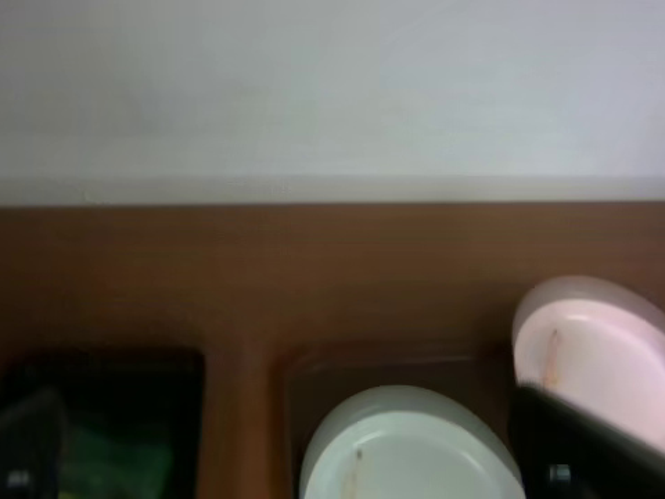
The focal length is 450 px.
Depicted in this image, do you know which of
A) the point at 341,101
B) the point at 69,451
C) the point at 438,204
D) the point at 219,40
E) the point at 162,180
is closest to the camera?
the point at 69,451

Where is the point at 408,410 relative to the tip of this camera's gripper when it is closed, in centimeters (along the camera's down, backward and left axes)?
(11.9, -33.9, -8.0)

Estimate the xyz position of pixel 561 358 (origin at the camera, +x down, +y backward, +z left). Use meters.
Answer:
(0.114, -0.489, -0.238)

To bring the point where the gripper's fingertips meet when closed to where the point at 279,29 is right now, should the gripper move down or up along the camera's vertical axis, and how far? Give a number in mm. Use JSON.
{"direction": "up", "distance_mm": 250}

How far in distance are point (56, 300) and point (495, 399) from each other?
47.9 cm

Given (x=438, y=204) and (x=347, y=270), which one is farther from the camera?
(x=438, y=204)

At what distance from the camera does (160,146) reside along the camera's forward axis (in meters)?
0.531

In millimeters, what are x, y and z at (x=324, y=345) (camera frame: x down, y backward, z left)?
(102, -477, 9)

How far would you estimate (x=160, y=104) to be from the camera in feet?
1.608

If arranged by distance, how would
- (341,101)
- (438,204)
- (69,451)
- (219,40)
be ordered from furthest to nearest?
(438,204) → (341,101) → (219,40) → (69,451)

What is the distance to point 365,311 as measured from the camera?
51.3 centimetres

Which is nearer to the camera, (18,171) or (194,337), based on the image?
(194,337)

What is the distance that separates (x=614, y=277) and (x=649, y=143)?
0.572 feet

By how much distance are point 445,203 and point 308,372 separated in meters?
0.322

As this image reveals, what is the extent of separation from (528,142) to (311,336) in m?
0.358

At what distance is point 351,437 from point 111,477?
0.210 meters

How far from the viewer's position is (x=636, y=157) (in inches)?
23.96

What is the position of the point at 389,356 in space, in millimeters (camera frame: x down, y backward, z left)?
(112, -476, -59)

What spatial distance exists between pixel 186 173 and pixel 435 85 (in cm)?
31.7

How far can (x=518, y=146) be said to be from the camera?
1.892ft

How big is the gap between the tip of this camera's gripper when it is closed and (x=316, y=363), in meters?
0.377

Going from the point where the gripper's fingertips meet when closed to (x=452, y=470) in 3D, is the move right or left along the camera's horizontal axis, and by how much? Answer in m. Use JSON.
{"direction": "right", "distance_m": 0.115}

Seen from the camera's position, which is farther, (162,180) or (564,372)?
(162,180)

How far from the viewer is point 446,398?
0.452m

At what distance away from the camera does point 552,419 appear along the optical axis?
86mm

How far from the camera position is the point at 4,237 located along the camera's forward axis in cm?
52.9

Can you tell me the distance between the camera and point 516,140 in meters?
0.571
